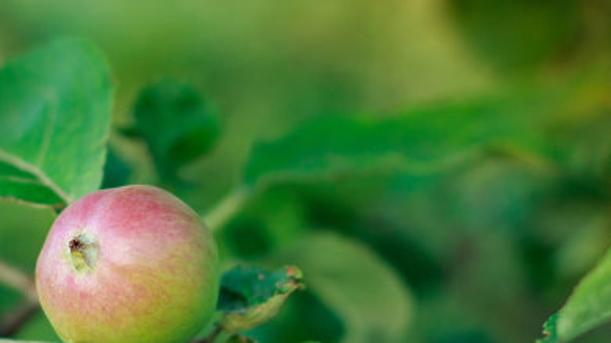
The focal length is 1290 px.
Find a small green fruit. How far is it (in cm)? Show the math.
Position in the image: (127, 274)
Opposite edges: (41, 304), (215, 245)
Apparent span = √((215 − 41)² + (304 − 245)²) = 184 px
Real span ≈ 3.7 cm
Distance from the camera = focal length × real span / apparent span = 1290 × 3.7 / 184 = 25.9 cm
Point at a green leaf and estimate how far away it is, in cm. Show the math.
Position in the image: (398, 140)
Opposite edges: (248, 165), (545, 118)
Apparent span = √((545 − 248)² + (165 − 118)²) = 301 px
Real span ≈ 8.5 cm
Distance from the camera = focal length × real span / apparent span = 1290 × 8.5 / 301 = 36.4 cm
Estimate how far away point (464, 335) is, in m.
0.439
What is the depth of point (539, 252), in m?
0.461
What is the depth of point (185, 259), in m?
0.263
